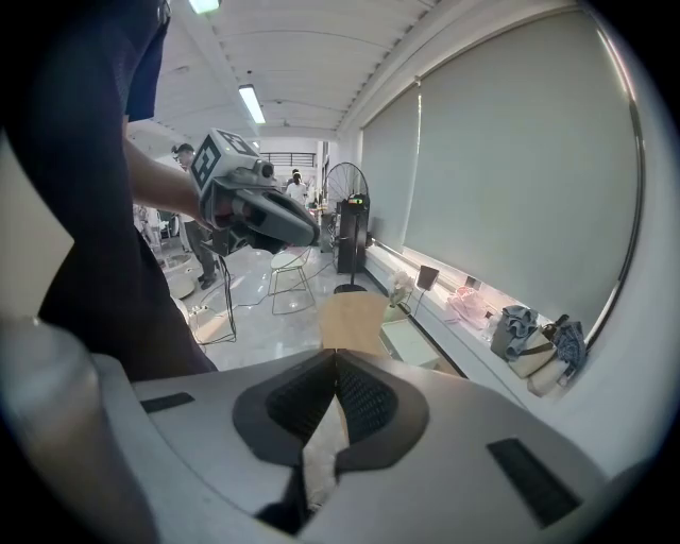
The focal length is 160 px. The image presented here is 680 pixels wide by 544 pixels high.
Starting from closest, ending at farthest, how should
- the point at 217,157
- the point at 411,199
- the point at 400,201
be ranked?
the point at 217,157 → the point at 411,199 → the point at 400,201

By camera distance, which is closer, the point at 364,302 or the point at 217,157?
the point at 217,157

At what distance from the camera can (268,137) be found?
280.8cm

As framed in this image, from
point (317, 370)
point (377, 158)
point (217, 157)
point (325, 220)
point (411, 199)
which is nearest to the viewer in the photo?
point (317, 370)

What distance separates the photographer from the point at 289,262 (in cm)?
143.6

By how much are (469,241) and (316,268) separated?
6.945 ft

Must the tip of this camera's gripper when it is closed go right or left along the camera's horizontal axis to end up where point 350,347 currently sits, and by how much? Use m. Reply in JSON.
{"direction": "right", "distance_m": 0.055}

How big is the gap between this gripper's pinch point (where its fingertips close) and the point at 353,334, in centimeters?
69.6

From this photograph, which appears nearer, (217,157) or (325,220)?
(217,157)

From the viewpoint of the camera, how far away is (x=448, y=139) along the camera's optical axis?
981mm

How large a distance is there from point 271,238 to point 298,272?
2.229 m

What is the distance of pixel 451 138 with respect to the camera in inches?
37.71

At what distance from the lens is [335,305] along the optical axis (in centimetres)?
95.8

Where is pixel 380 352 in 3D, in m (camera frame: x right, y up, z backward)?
(0.183, -0.362, -0.646)

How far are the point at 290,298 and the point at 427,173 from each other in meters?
1.952

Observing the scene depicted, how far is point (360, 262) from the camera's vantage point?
2.504 m

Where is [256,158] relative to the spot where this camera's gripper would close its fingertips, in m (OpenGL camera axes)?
(-0.107, 0.206, -0.074)

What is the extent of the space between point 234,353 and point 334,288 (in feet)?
4.352

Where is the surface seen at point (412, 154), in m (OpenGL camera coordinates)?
(0.804, 1.261, -1.438)

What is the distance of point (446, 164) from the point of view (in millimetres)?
1071

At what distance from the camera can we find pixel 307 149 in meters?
4.284

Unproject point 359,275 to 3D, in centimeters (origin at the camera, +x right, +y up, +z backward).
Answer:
(31.9, -9.3, -247.6)

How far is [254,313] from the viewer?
1455 mm

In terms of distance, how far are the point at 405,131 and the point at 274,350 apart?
261.1 centimetres

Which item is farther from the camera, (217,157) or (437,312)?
(437,312)

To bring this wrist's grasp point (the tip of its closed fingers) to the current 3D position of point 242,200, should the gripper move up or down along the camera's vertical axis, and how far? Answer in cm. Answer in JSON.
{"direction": "up", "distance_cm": 13.1}

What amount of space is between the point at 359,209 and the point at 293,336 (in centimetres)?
134.8
